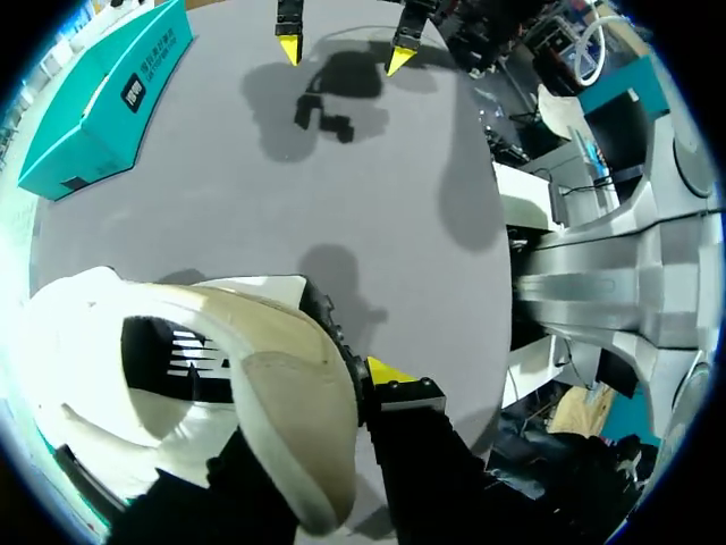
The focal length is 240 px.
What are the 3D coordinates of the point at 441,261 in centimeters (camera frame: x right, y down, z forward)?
(12.3, -1.4, 32.2)

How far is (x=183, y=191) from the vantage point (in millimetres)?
248

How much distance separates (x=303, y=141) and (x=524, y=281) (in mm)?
686

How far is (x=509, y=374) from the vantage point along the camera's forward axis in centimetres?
61.3

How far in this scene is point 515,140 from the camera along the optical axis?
54.68 inches

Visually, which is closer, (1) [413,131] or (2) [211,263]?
(2) [211,263]

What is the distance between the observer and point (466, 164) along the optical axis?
0.344 m

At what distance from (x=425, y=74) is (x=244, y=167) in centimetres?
39.3

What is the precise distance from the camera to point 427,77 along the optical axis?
0.343 metres

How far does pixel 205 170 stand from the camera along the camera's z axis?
0.256 metres

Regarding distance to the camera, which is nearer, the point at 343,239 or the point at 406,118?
the point at 343,239

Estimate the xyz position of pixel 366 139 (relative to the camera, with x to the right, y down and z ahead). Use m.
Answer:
(0.018, -0.189, 0.307)

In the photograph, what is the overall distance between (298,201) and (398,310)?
0.613 ft

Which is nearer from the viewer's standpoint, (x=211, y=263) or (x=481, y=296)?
(x=211, y=263)

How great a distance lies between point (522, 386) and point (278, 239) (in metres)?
0.895

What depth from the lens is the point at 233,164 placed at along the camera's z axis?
26.5 centimetres

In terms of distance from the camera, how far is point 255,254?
10.58 inches
